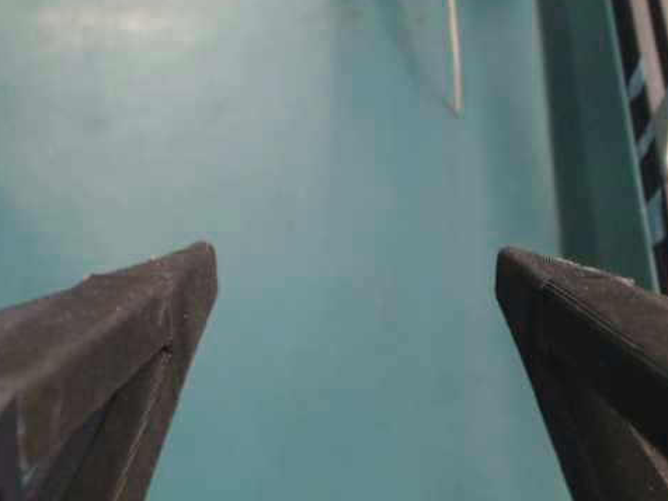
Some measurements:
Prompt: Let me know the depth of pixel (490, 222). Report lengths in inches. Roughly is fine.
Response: Approximately 13 inches

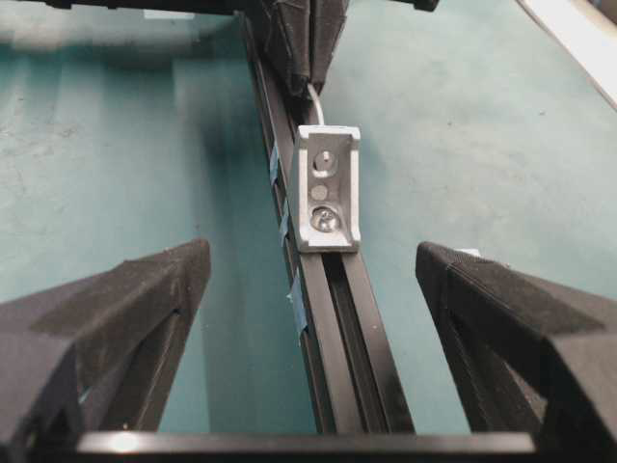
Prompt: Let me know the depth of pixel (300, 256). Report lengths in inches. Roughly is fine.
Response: Approximately 7 inches

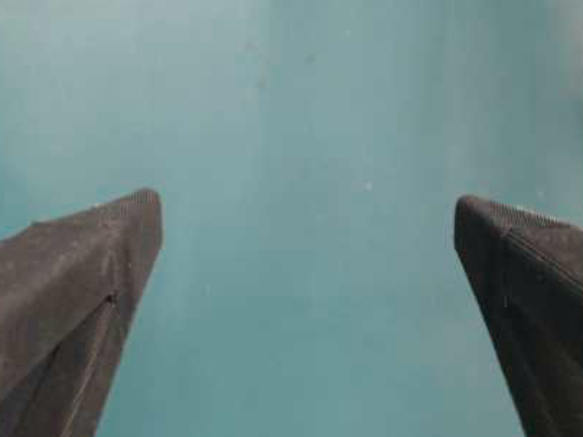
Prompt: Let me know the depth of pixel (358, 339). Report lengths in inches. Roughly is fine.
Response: Approximately 10 inches

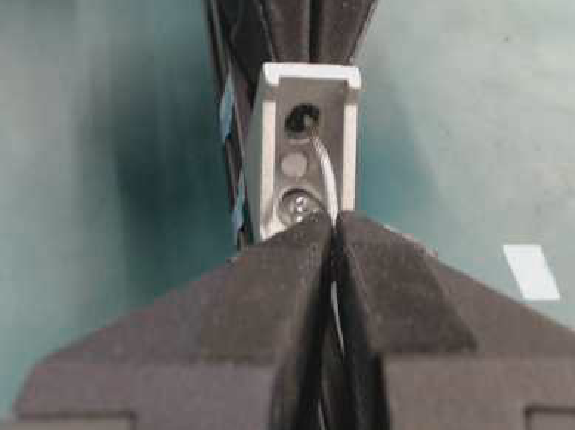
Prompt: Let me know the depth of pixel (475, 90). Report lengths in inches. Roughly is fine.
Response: Approximately 11 inches

